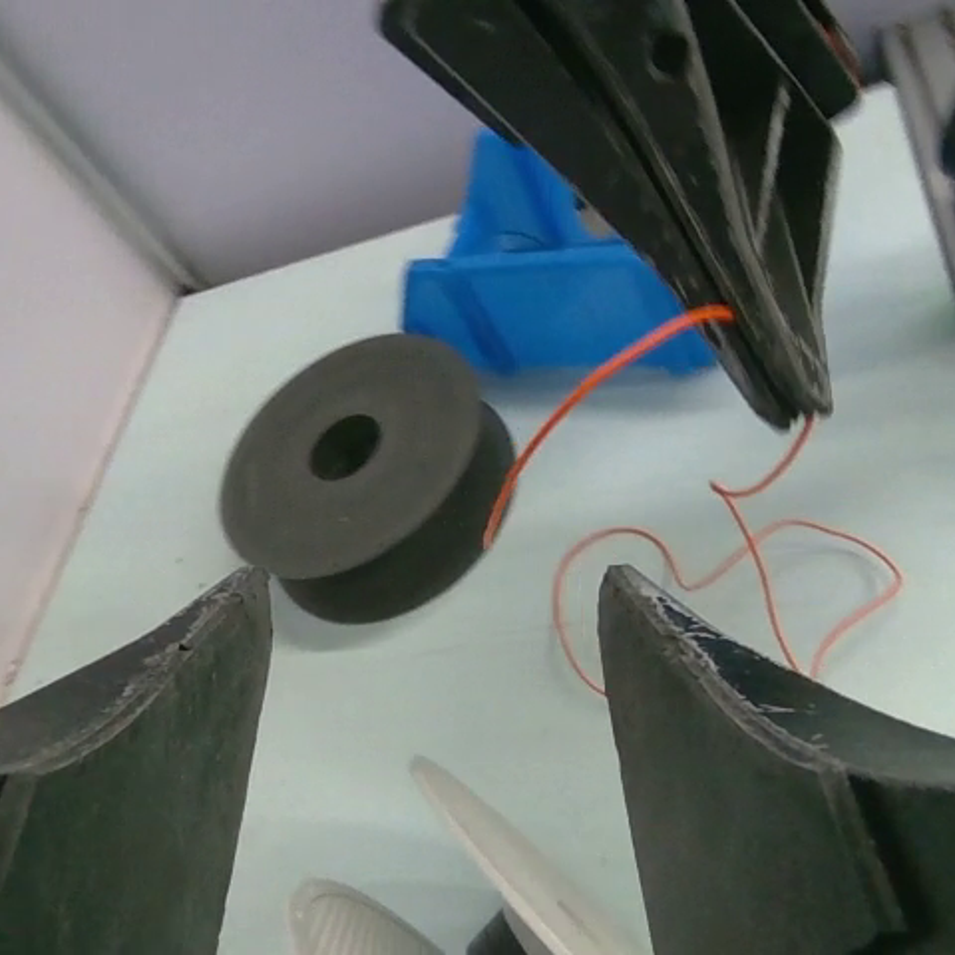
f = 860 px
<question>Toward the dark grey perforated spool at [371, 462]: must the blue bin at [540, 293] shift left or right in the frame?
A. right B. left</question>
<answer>B</answer>
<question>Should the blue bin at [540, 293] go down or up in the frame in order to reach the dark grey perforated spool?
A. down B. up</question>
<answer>A</answer>
